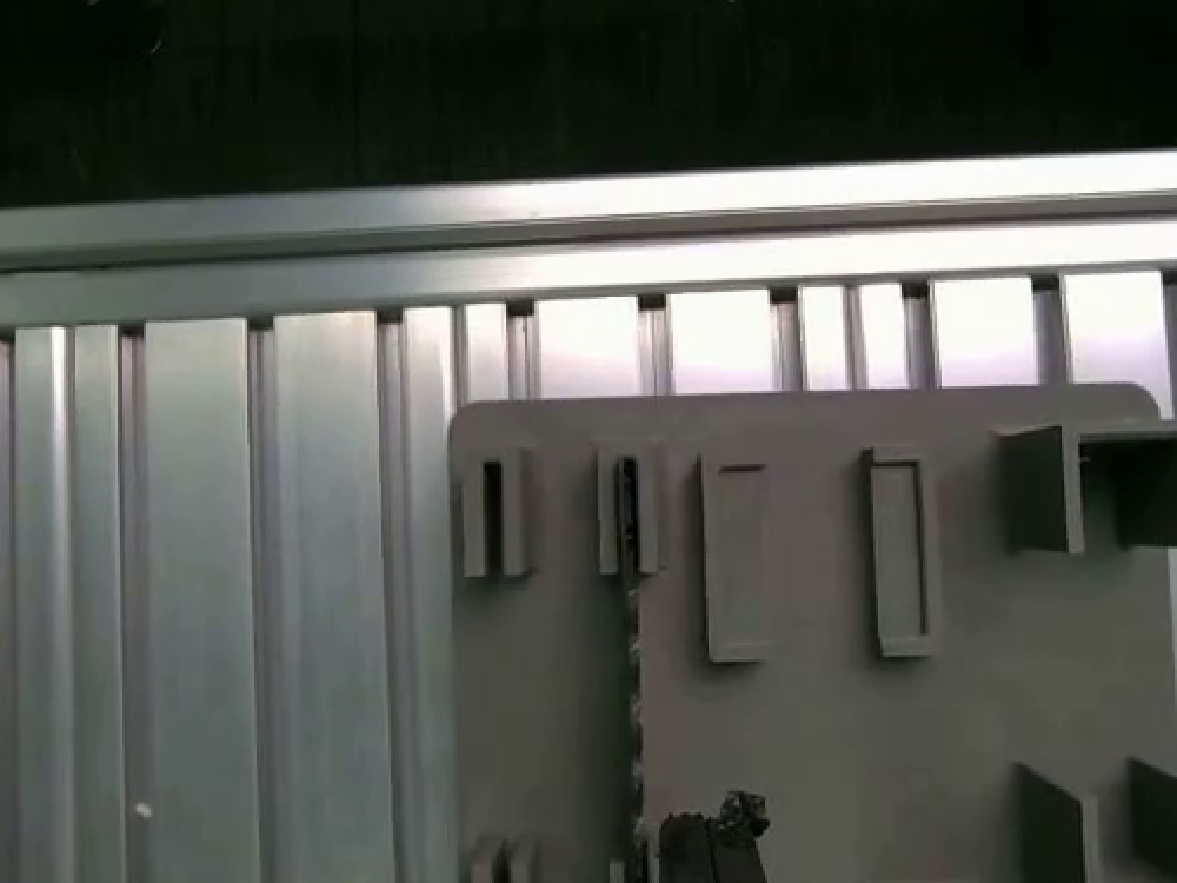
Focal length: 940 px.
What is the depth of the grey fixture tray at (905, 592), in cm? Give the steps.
Real size ≈ 20.4 cm
Opposite edges: (460, 712), (1173, 691)
Apparent size = √((1173 - 460)² + (712 - 691)²) = 713 px
Distance = focal length · real size / apparent size = 940 · 20.4 / 713 = 26.9 cm
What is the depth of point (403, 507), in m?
0.275
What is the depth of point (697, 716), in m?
0.265
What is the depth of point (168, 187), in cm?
109.1
